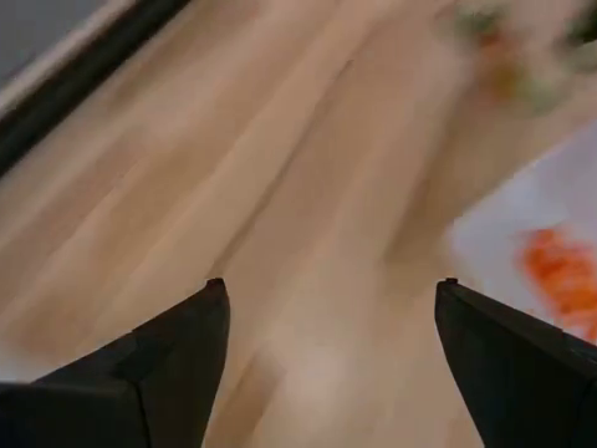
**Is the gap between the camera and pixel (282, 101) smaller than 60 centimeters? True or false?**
true

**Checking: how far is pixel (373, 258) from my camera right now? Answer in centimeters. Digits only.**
28.5

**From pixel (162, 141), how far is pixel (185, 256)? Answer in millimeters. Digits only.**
83

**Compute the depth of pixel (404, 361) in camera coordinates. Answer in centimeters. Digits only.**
26.5

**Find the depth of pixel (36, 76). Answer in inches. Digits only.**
10.1

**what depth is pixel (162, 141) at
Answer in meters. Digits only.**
0.275

